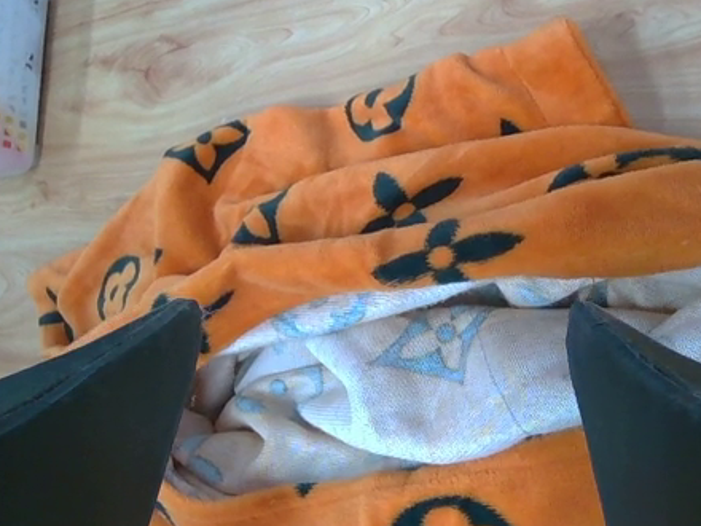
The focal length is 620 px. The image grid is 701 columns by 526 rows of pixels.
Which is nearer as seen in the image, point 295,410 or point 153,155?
point 295,410

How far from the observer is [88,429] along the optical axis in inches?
4.12

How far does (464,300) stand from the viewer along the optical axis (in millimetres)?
302

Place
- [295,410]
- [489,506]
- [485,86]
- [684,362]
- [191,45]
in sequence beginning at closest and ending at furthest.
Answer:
[684,362], [489,506], [485,86], [295,410], [191,45]

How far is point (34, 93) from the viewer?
0.57 metres

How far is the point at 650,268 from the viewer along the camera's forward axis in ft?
0.70

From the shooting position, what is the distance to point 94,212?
533 mm

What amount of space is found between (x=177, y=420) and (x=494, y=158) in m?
0.19

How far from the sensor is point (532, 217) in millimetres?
235

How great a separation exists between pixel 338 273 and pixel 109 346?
0.17 metres

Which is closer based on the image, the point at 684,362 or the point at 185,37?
the point at 684,362

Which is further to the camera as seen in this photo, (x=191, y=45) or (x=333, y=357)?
(x=191, y=45)

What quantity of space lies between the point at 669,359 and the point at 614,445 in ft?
0.08

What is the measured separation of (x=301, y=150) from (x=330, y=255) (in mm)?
107

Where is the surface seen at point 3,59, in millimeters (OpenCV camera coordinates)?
(-292, -172, 541)

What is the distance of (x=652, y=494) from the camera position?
9.8 centimetres

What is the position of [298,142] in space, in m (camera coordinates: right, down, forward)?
(-0.030, -0.072, 0.373)

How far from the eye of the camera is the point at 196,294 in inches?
12.85

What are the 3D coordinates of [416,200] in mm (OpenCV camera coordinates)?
(33, -31, 303)

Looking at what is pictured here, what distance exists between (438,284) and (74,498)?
0.595 feet

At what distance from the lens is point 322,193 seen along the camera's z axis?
331 mm

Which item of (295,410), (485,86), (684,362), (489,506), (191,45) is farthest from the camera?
(191,45)

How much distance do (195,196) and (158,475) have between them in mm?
306
